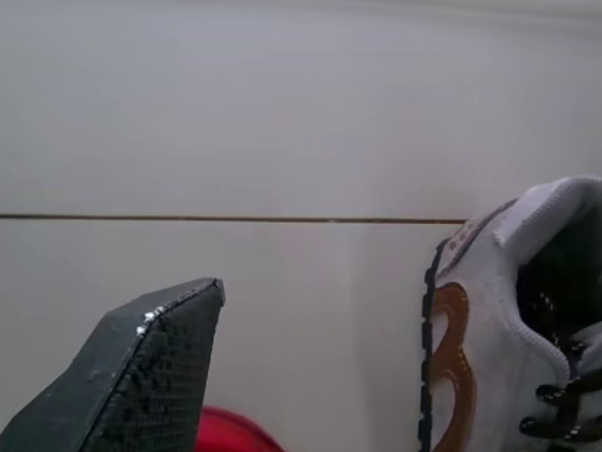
Guess how far point (425, 349) is from the lens. Use centimetres. Answer in a sentence.
The z-distance from the camera to point (425, 349) is 20.1 centimetres.
How far apart, point to point, are point (349, 150) and point (425, 349), in centimetres? Tell me briefly.
Straight-line distance, point (349, 150) to point (425, 349): 8.5 centimetres.
Using depth, how far is point (53, 398) from point (428, 292), in centimetres? Answer in a sentence.
The distance separating point (53, 398) and point (428, 292) is roughly 16.2 centimetres.
Figure out whether point (218, 253) or point (548, 364) is nearer the camera. Answer in a sentence.
Point (548, 364) and point (218, 253) differ in depth, and the closer of them is point (548, 364).
